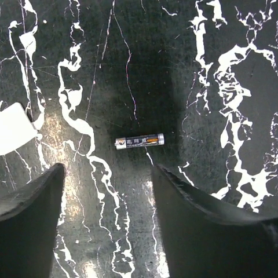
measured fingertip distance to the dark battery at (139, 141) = 6.3 centimeters.
